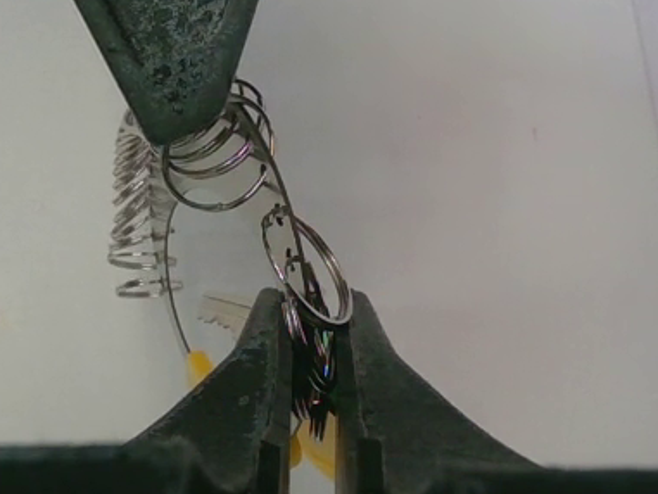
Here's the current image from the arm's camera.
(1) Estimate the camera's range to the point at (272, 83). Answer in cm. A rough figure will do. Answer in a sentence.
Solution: The point at (272, 83) has a depth from the camera of 38 centimeters.
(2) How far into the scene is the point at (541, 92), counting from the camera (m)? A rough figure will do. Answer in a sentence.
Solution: Measured from the camera, the point at (541, 92) is 0.52 meters away.
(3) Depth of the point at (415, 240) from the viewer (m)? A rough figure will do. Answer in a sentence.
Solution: In this image, the depth of the point at (415, 240) is roughly 0.42 meters.
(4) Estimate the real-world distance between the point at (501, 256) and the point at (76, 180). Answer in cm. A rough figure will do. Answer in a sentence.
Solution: In the real scene, the point at (501, 256) and the point at (76, 180) are separated by 27 centimeters, point to point.
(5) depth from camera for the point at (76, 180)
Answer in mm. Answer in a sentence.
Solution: Looking through the camera, the point at (76, 180) is about 305 millimeters away.
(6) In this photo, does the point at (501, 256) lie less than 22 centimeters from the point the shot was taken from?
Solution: No.
